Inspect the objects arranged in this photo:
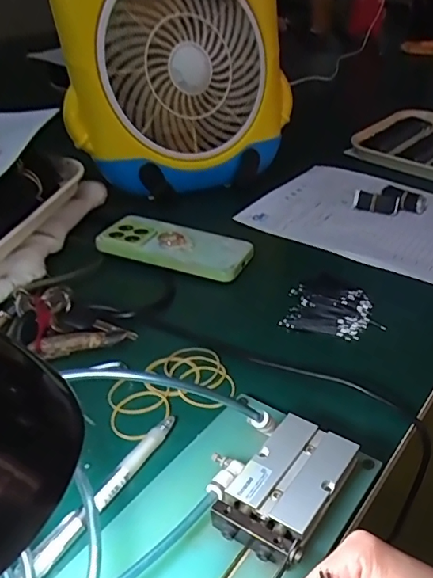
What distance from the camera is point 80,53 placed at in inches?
23.27

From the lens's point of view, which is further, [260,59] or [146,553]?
[260,59]

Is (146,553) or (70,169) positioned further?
(70,169)

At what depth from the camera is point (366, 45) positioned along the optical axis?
1.240 meters

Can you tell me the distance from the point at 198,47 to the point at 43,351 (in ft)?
1.203

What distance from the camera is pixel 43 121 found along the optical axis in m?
0.588

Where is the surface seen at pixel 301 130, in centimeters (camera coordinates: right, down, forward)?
(20.2, -34.7, 118.7)

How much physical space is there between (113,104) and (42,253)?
0.181 metres

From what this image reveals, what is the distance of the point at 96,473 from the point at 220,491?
0.096 metres

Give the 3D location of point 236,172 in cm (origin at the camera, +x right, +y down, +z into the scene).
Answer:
(3.1, -14.2, 67.4)

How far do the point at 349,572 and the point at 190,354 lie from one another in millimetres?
240

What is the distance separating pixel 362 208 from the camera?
624 mm

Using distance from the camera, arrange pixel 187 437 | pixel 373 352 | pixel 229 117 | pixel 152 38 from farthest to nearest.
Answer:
pixel 229 117 → pixel 152 38 → pixel 373 352 → pixel 187 437

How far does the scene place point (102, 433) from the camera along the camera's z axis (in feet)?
1.190

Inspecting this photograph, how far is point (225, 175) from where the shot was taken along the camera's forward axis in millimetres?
672

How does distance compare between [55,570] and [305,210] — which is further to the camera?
[305,210]

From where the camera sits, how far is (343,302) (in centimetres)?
46.2

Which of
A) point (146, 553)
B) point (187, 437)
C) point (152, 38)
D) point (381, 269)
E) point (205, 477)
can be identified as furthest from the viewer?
point (152, 38)

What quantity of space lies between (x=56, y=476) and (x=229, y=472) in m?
0.152

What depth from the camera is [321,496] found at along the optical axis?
0.878 ft

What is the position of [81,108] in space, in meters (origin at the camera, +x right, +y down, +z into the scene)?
(-0.138, -0.184, 0.612)

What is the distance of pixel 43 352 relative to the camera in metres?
0.425

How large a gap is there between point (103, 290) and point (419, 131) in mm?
633
